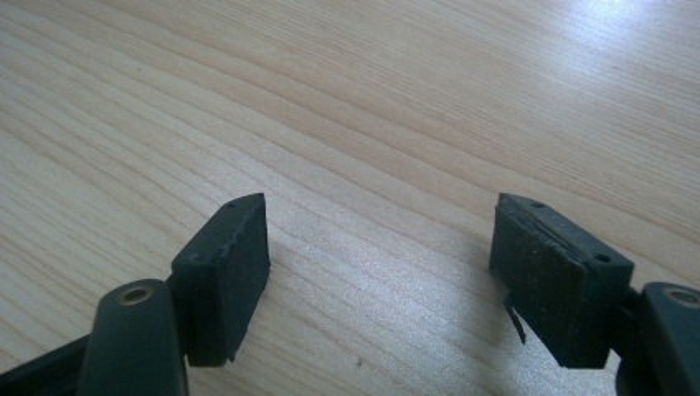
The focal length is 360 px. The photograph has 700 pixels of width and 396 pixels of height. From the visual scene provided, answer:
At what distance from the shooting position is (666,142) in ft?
0.426

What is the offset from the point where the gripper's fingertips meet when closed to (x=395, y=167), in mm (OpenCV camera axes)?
(7, -17, 13)

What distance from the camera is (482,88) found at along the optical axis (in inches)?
5.66

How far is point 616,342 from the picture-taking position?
0.064 m

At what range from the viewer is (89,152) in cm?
13.0

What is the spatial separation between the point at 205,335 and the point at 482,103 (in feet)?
0.410

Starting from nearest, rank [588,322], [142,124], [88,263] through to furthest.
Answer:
[588,322]
[88,263]
[142,124]

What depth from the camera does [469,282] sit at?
0.106m

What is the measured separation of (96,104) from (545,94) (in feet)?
0.584

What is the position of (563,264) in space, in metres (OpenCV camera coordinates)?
(0.040, 0.013, 0.066)

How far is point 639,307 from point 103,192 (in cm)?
14.8

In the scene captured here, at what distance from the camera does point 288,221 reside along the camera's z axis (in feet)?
0.380

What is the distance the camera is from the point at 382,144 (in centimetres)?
13.0

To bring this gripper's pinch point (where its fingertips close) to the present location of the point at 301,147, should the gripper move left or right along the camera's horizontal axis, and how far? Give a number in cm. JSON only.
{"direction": "left", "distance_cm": 2.6}

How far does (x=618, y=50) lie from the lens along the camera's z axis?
0.154m

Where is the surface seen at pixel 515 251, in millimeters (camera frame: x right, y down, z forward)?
(38, 12, 82)

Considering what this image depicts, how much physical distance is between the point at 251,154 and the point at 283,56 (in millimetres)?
52

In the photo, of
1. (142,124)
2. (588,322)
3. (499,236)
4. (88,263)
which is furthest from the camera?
(142,124)

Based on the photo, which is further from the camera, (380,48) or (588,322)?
(380,48)

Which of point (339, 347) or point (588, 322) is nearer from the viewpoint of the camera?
point (588, 322)

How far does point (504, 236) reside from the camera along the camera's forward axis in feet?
0.284

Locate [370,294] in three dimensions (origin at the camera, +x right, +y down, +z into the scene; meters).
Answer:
(0.006, 0.028, 0.105)

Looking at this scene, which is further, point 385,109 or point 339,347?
point 385,109

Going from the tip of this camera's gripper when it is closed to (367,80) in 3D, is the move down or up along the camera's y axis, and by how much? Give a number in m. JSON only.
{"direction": "up", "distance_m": 0.054}

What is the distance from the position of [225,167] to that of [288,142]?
0.024m

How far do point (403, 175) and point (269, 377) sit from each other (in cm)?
7.4

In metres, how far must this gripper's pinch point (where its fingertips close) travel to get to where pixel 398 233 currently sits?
0.008
